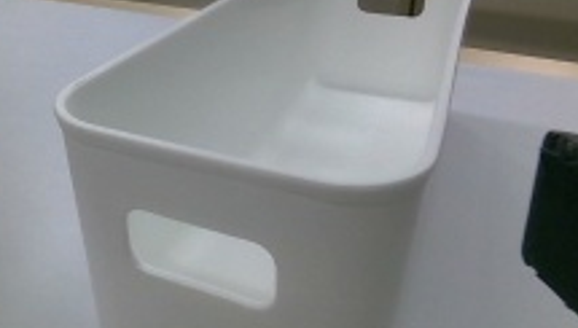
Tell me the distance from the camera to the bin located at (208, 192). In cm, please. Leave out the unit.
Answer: 13.6
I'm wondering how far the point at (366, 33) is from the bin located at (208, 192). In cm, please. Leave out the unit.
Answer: 27.0
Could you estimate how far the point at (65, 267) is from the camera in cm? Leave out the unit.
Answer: 23.5
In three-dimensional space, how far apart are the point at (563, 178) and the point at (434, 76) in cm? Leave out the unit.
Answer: 30.2
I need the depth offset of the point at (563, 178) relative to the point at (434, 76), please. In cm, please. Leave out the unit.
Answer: -29.2
